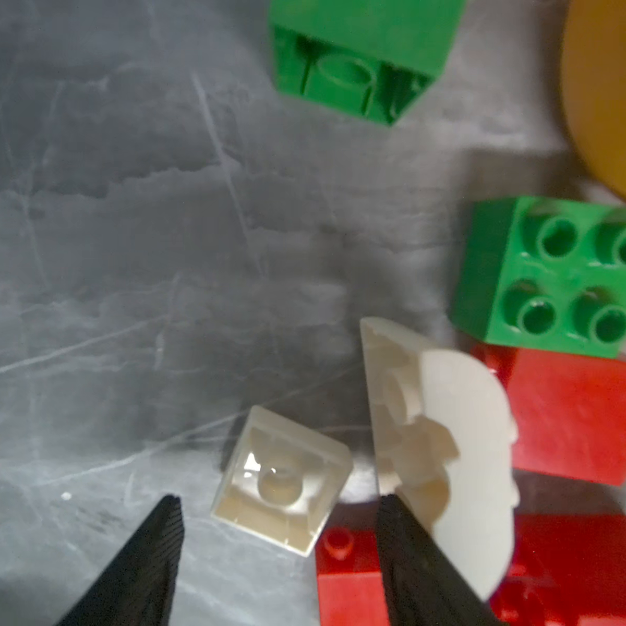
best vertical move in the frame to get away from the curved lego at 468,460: down
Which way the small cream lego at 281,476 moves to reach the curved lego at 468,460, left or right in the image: right.
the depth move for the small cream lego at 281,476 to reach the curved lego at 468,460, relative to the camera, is closer
